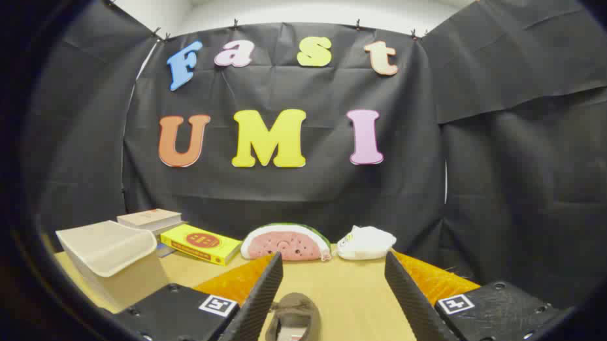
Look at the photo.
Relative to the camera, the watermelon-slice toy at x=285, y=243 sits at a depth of 25.2 inches.
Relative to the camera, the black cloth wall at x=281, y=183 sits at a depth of 38.3 inches.
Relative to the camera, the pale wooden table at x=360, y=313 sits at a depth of 13.3 inches.
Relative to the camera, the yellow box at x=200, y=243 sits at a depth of 24.6 inches.
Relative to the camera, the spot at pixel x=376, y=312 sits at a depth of 13.1 inches.
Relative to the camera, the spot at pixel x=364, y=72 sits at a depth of 38.6 inches.
